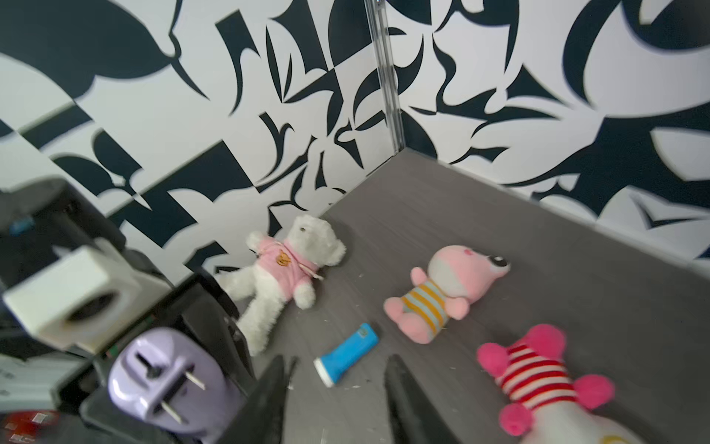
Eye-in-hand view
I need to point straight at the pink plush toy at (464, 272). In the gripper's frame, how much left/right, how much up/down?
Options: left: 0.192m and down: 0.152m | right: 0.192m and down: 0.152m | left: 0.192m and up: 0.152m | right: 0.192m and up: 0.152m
right: 0.192m and down: 0.152m
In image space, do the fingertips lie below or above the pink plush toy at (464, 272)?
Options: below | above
below
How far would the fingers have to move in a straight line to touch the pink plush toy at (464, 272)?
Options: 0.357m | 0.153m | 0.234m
0.357m
